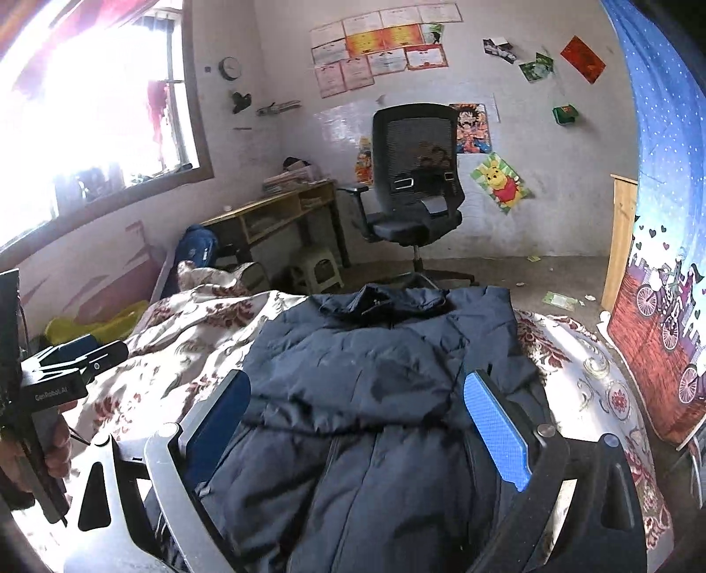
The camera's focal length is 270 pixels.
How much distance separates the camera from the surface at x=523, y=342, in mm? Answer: Roughly 397 millimeters from the viewpoint.
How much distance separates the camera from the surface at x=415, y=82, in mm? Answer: Roughly 1391 millimeters from the viewpoint.
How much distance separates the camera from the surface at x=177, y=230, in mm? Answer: Roughly 1080 millimeters from the viewpoint.
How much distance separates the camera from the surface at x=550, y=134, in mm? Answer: Roughly 1253 millimeters from the viewpoint.
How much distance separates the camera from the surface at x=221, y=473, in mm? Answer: Roughly 257 millimeters from the viewpoint.
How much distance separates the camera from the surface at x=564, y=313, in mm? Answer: Roughly 1118 millimeters from the viewpoint.
